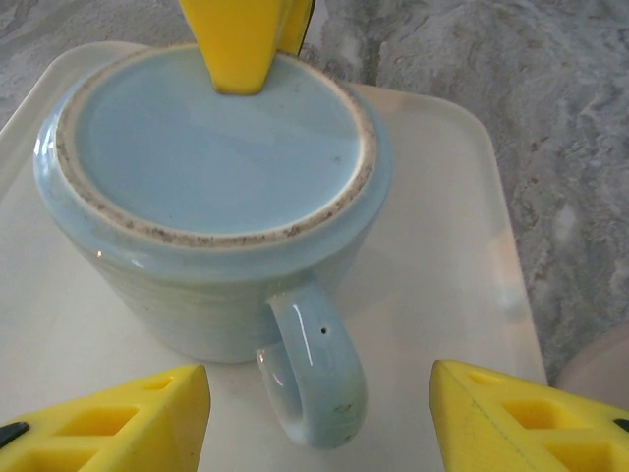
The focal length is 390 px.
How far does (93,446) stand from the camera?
0.191 feet

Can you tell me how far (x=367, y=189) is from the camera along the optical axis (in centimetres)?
10.6

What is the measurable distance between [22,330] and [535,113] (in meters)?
0.34

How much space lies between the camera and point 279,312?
0.319 feet

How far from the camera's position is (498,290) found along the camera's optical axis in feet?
0.65

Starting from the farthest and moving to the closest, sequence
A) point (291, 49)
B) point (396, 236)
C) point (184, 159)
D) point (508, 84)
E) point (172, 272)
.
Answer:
point (508, 84)
point (396, 236)
point (291, 49)
point (184, 159)
point (172, 272)

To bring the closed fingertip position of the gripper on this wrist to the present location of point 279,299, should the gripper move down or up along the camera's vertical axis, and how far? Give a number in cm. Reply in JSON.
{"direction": "up", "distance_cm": 2.0}

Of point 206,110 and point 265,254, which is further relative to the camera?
point 206,110

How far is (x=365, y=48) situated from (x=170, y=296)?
10.69 inches

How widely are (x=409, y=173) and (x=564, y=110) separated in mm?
165

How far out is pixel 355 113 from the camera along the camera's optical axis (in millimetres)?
124

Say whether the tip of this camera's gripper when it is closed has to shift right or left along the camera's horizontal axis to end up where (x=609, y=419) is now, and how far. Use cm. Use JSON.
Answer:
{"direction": "right", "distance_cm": 4.7}

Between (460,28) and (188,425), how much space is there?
377 millimetres

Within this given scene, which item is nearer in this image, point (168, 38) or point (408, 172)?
point (408, 172)

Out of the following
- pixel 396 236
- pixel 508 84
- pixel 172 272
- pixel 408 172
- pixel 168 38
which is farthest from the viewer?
pixel 508 84

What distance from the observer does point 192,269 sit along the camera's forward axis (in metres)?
0.09

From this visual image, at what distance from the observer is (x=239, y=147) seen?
0.373 ft

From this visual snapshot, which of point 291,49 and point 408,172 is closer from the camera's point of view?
point 291,49

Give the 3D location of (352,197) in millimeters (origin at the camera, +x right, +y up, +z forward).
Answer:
(10, 10, 103)

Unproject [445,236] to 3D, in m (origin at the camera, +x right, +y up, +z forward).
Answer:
(0.072, 0.000, 0.213)

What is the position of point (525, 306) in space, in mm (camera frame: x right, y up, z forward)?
(102, -34, 185)

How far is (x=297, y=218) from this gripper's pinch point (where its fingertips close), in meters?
0.04

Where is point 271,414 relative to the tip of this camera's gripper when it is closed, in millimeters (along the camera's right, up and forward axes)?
(-19, -37, 61)

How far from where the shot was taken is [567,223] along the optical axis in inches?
9.32

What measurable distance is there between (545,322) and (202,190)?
188mm

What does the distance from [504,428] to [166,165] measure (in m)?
0.10

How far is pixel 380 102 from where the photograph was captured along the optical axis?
25.4 centimetres
